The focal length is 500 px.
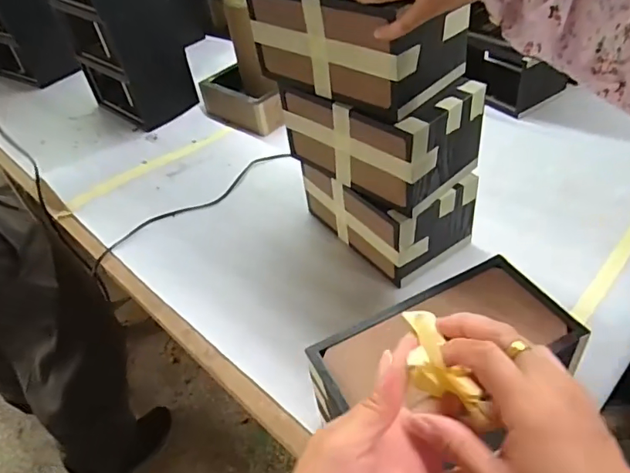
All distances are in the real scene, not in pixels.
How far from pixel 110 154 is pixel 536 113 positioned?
30.01 inches

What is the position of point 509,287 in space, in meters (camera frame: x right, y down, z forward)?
(0.181, 0.047, 0.452)

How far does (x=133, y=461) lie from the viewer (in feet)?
3.852

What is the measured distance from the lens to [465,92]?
0.539 m

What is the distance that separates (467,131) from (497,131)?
1.230 feet

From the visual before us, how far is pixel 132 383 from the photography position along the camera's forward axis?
134.2 cm

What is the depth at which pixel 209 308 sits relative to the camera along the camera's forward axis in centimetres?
66.0

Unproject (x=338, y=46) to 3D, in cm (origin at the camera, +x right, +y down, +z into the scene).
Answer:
(2.5, -19.6, 51.4)

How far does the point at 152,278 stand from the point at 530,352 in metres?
0.553

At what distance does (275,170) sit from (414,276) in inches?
13.09

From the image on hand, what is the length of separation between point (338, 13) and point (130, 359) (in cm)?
121.6

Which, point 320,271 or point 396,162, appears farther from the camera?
point 320,271

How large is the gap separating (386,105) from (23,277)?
676 millimetres

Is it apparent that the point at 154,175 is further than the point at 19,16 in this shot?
No

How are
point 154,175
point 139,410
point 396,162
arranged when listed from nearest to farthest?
point 396,162 → point 154,175 → point 139,410

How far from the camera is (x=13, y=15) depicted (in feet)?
3.682

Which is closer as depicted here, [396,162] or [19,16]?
[396,162]

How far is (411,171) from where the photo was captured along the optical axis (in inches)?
20.62

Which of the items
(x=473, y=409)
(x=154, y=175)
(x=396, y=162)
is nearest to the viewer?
(x=473, y=409)

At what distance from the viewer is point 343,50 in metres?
0.510

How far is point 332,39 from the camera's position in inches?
20.22

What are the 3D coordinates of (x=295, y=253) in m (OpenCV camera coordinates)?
(-0.028, 0.024, 0.716)

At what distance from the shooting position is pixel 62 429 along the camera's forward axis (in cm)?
99.0
